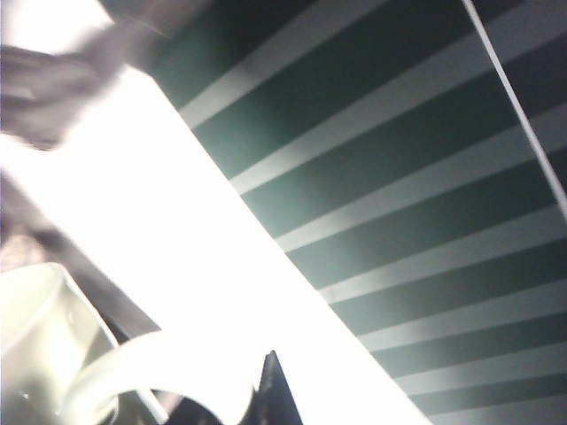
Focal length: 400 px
How much further from the camera does the spot at pixel (394, 382) appear to be than the spot at pixel (174, 325)?
A: 61 mm
B: 125 mm
B: 125 mm
How far is the spot at pixel (394, 382) located from the spot at pixel (174, 325)?
A: 276 mm
B: 388 mm
A: 276 mm
depth of the spot at pixel (452, 58)
A: 277 mm
B: 149 mm
A: 277 mm
Let me know the depth of the spot at pixel (554, 35).
A: 863 mm
B: 256 mm
C: 1584 mm
D: 470 mm
B: 256 mm
Estimate the distance between the camera and the spot at pixel (50, 188).
A: 310 mm
B: 122 mm
C: 194 mm
A: 310 mm
